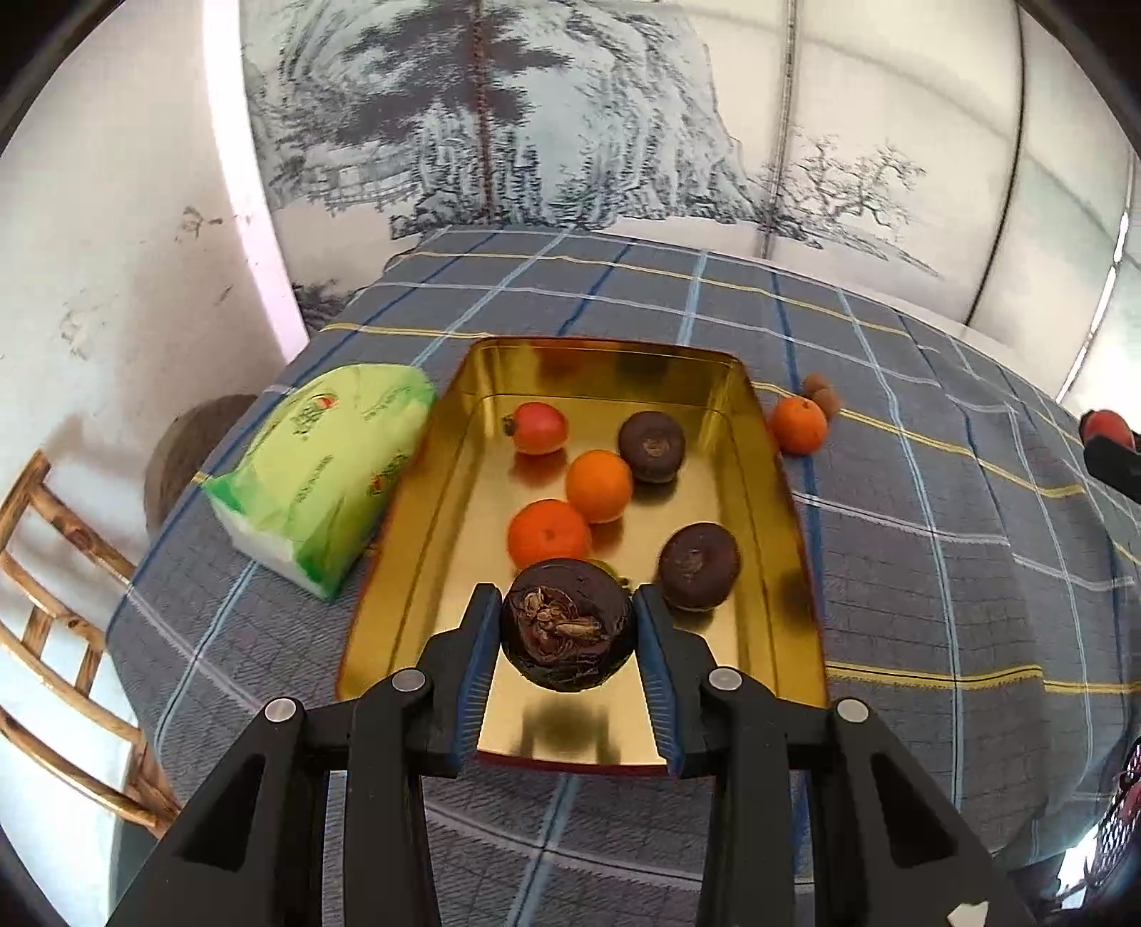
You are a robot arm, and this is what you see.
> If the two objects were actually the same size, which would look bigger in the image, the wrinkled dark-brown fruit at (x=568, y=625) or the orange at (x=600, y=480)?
the wrinkled dark-brown fruit
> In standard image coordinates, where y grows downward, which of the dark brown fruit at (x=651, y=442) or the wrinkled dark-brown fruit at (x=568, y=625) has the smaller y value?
the dark brown fruit
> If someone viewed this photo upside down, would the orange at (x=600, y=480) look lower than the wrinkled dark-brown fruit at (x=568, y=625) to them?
yes
